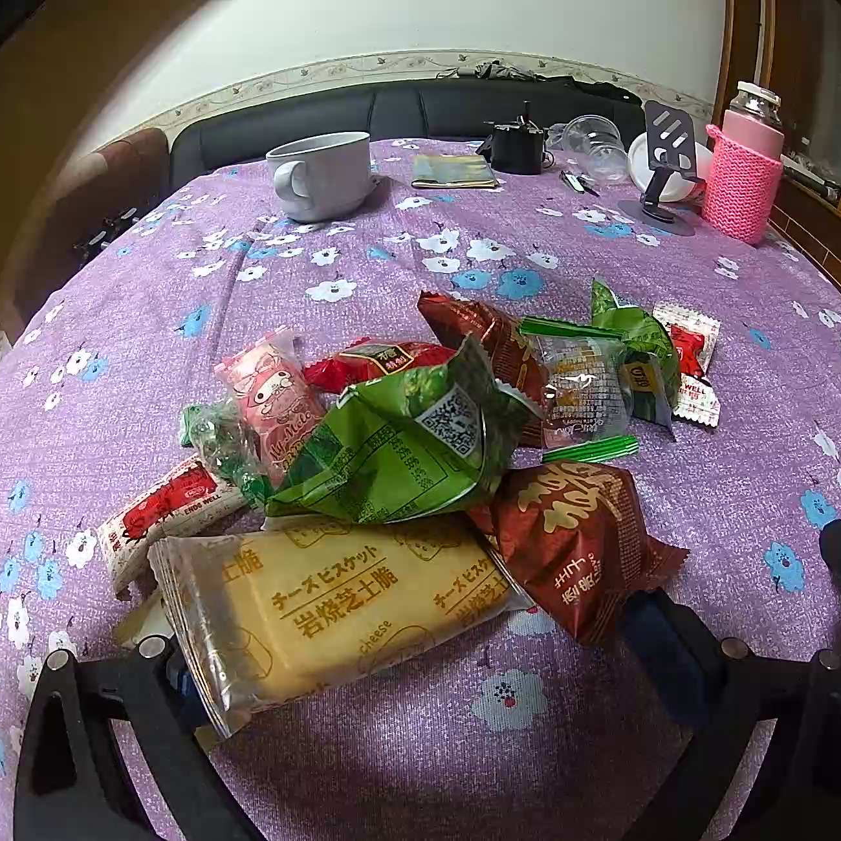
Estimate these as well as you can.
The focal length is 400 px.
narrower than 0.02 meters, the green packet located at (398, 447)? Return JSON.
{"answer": false}

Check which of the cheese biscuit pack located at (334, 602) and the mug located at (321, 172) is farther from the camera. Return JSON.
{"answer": "mug"}

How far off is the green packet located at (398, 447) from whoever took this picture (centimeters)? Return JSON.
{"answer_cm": 8.4}

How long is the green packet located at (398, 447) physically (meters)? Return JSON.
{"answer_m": 0.065}

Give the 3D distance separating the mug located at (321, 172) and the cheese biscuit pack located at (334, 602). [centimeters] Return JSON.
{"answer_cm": 28.7}

